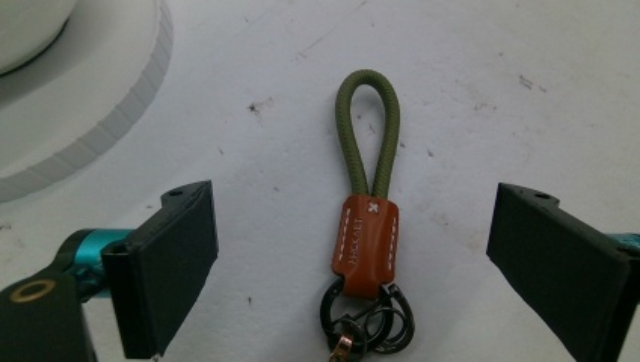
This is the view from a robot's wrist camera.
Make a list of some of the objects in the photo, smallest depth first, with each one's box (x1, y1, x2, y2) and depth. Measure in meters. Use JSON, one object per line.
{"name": "green cord keychain", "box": [320, 69, 415, 362], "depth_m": 0.124}
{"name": "white round object", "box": [0, 0, 172, 202], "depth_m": 0.140}

